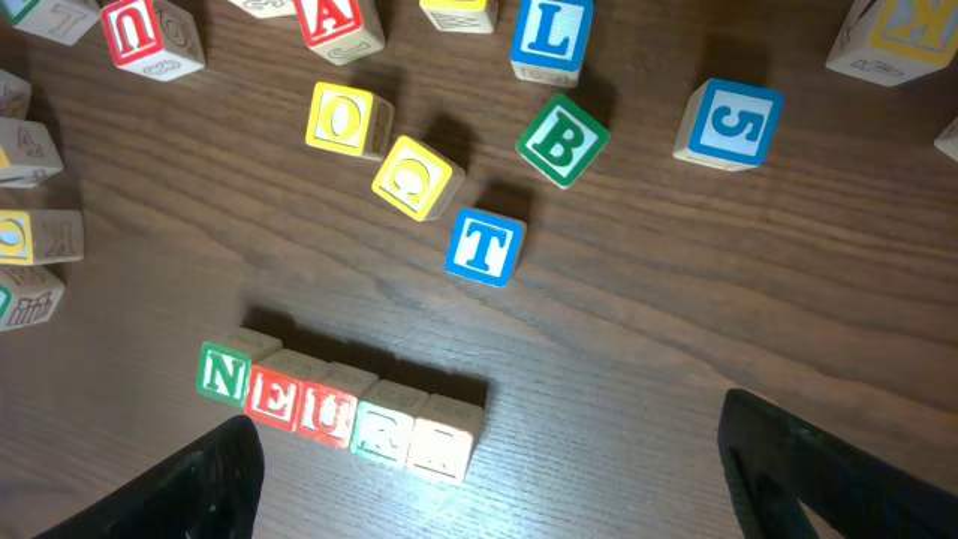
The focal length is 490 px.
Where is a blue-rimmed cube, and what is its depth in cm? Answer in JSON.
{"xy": [554, 24], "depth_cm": 20.3}
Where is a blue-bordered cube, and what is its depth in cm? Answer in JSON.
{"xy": [734, 111], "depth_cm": 19.4}
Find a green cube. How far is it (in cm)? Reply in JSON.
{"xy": [563, 139], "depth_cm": 20.8}
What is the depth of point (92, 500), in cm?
32.0
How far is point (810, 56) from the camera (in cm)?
21.3
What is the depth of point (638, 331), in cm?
24.1
